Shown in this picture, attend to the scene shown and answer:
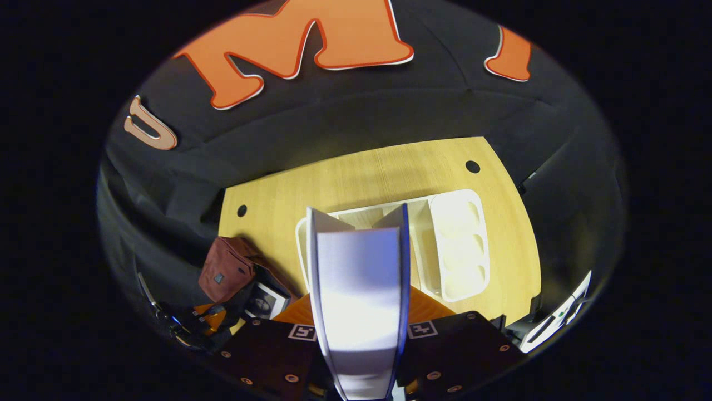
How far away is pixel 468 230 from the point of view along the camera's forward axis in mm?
268

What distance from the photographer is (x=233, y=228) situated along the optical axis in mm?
566

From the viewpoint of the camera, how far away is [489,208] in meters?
0.439

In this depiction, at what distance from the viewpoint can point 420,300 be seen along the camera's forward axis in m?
0.096

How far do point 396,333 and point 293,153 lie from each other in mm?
536

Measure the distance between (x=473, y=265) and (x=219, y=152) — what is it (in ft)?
2.215

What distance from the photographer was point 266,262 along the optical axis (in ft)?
1.584

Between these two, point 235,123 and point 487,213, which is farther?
point 487,213

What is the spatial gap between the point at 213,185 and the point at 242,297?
532mm

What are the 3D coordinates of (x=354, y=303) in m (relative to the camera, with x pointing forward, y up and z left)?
(0.066, -0.048, 0.001)

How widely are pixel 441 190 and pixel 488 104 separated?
0.322 meters

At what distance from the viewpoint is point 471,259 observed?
0.251m

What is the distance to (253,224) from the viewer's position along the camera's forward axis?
0.555 m

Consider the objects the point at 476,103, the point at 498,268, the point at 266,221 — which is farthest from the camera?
the point at 266,221

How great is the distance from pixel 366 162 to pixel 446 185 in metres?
0.274

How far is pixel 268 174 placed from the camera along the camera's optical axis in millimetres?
618

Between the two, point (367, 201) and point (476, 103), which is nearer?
point (476, 103)

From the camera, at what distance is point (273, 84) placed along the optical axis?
21.0 centimetres

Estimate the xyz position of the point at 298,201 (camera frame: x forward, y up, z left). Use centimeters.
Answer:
(56.0, 1.2, 19.3)

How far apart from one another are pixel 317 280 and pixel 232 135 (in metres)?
0.442

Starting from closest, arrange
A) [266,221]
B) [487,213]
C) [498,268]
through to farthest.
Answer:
[498,268] → [487,213] → [266,221]

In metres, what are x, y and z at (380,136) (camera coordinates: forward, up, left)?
(0.462, 0.218, -0.063)

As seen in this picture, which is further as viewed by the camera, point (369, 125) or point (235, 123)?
point (369, 125)
